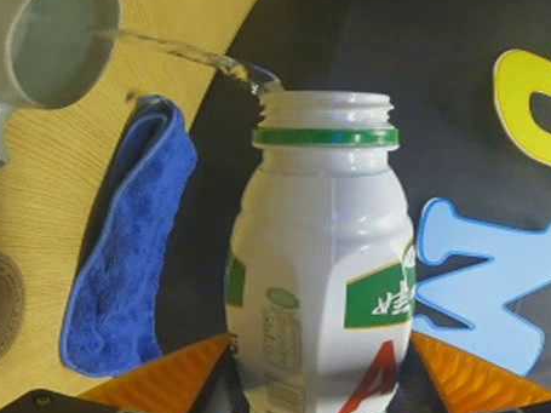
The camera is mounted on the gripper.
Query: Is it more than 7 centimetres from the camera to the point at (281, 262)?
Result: yes
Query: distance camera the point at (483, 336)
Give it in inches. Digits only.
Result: 19.1
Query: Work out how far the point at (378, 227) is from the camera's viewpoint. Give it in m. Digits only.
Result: 0.092
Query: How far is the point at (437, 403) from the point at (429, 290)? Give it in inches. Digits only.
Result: 17.9
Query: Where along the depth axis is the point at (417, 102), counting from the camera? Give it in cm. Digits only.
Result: 50.1
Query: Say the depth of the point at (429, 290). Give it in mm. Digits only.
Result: 494
